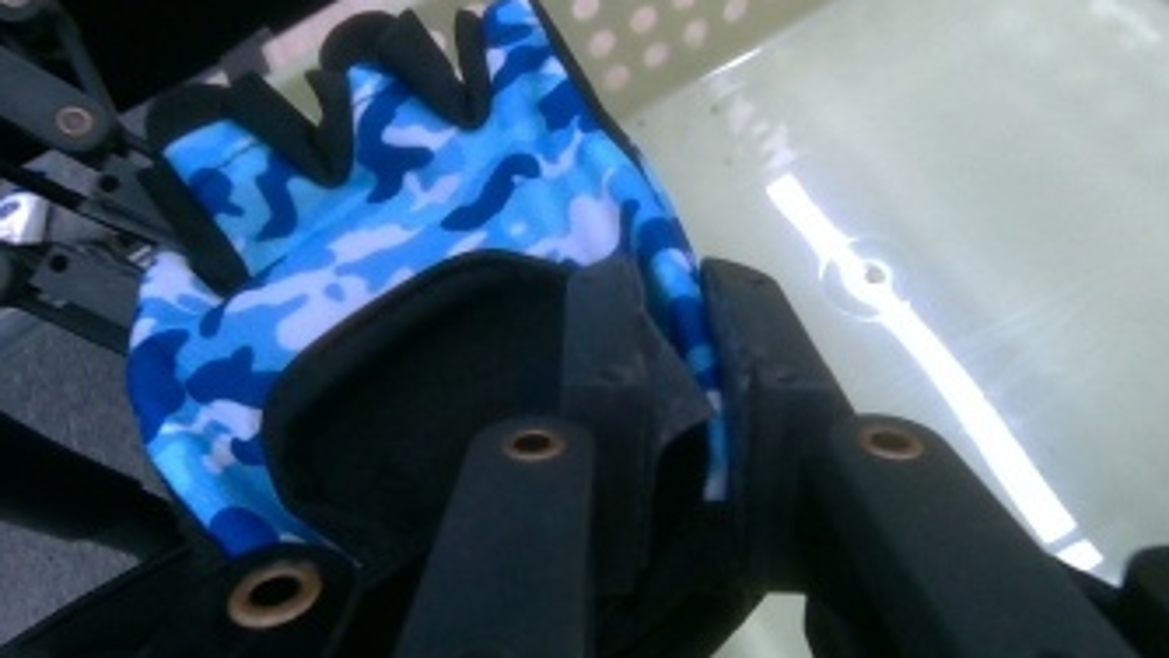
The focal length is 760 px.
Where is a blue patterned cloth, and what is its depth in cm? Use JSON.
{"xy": [530, 187], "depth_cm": 10.1}
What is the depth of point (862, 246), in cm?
22.1
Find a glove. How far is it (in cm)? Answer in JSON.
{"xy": [390, 225], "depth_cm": 10.3}
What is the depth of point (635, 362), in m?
0.076
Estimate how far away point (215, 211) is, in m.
0.116
